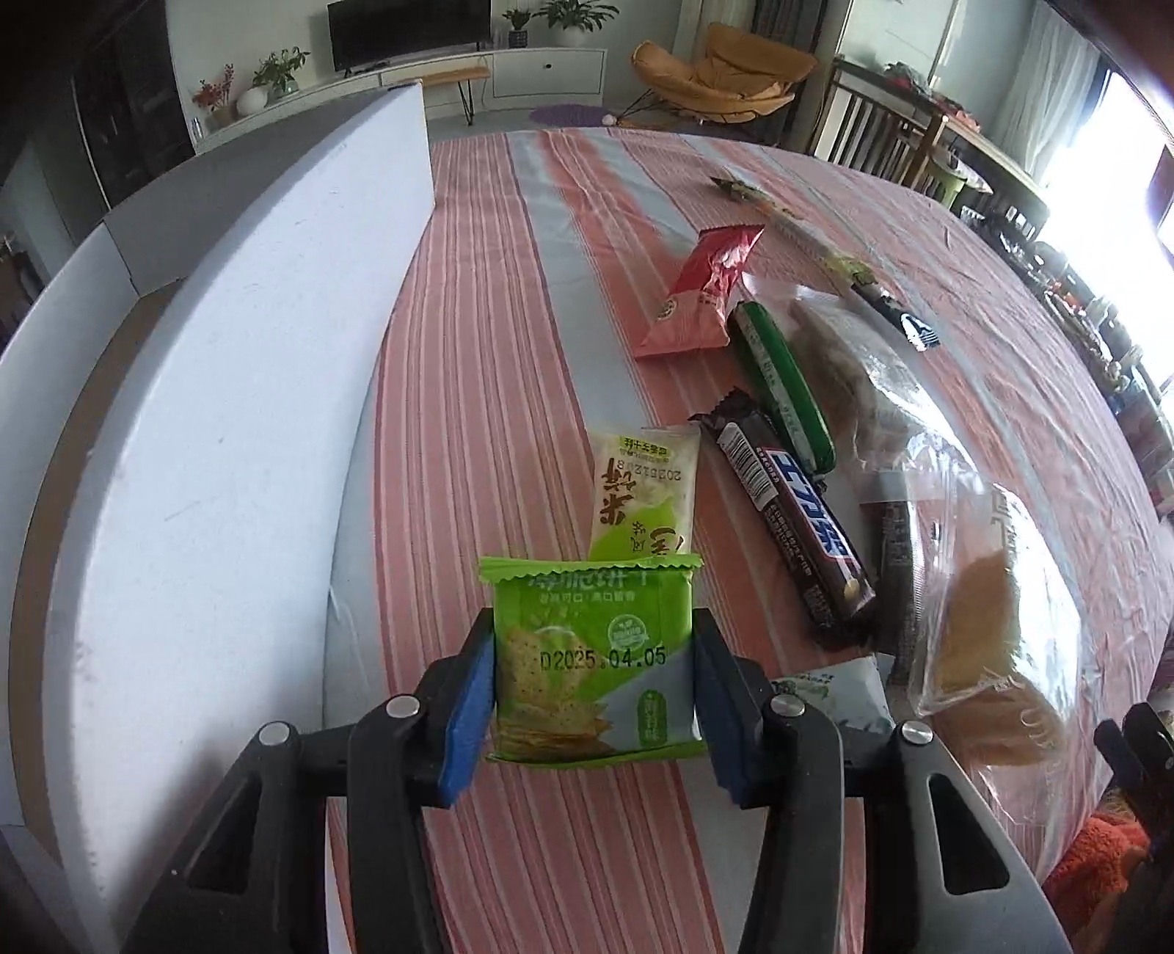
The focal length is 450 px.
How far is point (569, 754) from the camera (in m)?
0.094
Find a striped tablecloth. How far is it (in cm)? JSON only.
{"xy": [469, 366], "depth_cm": 18.4}
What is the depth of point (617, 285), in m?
0.216
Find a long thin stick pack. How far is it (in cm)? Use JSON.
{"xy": [815, 243], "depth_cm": 24.1}
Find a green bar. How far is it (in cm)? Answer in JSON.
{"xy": [781, 382], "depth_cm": 16.8}
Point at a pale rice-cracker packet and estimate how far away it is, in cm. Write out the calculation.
Location: (646, 492)
Endpoints: (594, 491), (694, 493)
Size in pixels = sqrt((694 - 594)^2 + (493 - 491)^2) = 100 px
Actual size ≈ 3.4 cm
Depth = focal length * actual size / size in pixels = 450 * 3.4 / 100 = 15.3 cm
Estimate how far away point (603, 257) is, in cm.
22.8
